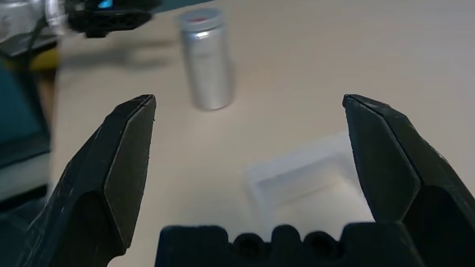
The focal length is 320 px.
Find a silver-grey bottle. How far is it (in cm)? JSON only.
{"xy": [202, 25], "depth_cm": 35.6}
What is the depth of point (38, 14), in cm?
48.6
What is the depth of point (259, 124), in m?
0.38
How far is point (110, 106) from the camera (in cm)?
45.6
